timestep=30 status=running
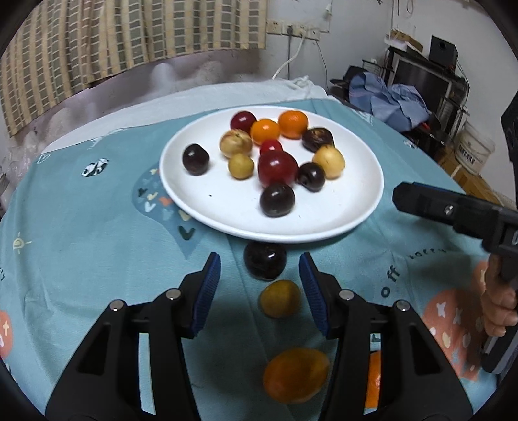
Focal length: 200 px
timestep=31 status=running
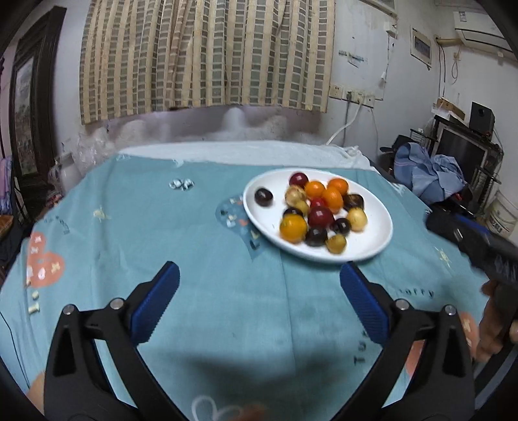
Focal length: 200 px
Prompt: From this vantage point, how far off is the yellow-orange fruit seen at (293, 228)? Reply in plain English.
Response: It's about 250 millimeters away.

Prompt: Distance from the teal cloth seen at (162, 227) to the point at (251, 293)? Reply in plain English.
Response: Straight line: 173 millimeters.

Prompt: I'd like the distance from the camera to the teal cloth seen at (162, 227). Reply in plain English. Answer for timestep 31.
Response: Roughly 281 millimeters from the viewpoint.

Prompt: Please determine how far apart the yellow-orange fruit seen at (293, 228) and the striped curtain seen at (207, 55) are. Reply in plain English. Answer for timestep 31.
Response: Close to 903 millimeters.

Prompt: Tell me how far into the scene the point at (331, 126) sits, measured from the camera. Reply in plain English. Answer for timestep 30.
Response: It's about 274 millimeters away.

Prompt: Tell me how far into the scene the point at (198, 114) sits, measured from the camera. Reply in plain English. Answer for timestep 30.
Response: Close to 341 millimeters.

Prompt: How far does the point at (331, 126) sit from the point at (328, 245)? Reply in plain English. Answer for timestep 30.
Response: The distance is about 198 millimeters.

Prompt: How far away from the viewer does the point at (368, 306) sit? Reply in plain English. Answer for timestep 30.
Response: It's about 64 millimeters away.

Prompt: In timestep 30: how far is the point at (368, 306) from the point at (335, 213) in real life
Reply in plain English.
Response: It comes to 129 millimeters.

